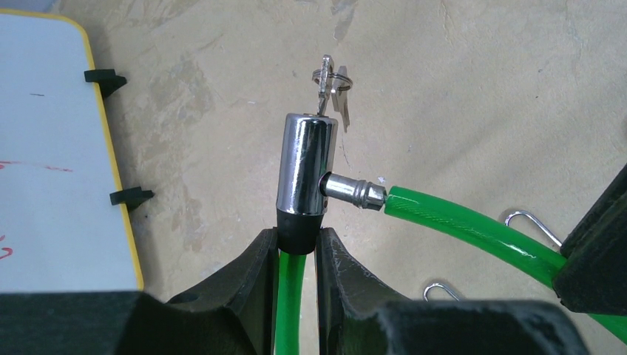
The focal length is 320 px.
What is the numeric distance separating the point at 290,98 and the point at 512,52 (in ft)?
0.649

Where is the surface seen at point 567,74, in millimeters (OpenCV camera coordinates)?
(195, -83, 245)

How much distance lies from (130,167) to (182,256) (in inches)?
5.04

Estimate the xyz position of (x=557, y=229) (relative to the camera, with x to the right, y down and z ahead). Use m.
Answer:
(0.184, 0.038, 0.242)

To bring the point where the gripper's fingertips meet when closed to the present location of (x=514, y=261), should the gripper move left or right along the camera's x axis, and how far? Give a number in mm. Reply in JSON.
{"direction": "right", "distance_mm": 74}

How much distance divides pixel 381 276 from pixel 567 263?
0.638ft

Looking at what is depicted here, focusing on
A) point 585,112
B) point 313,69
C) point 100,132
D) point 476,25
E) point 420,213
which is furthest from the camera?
point 100,132

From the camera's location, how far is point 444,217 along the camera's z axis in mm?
111

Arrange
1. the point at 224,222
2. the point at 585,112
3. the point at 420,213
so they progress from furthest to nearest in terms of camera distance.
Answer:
the point at 224,222, the point at 585,112, the point at 420,213

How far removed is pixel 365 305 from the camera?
2.65 inches

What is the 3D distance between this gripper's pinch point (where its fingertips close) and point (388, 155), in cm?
16.1

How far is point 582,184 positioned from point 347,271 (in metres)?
0.242

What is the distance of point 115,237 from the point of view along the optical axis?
33.5 cm

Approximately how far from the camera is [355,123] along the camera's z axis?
0.971ft

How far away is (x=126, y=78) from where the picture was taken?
39.0 centimetres

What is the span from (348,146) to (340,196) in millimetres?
178

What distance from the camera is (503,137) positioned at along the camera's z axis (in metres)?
0.257

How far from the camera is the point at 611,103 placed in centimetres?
23.6

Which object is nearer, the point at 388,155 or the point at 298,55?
the point at 388,155

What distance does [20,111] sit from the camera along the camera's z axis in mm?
324

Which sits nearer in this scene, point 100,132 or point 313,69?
point 313,69

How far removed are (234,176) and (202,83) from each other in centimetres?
11.3

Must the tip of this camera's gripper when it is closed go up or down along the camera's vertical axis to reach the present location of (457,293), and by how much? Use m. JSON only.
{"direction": "down", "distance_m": 0.068}

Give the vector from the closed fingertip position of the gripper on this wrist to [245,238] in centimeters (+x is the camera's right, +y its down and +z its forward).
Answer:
(-6.6, 3.4, 17.7)

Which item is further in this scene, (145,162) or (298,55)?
(145,162)

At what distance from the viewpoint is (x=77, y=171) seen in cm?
33.4

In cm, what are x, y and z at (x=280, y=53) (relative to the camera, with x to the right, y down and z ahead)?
(-3.8, -13.0, 32.5)
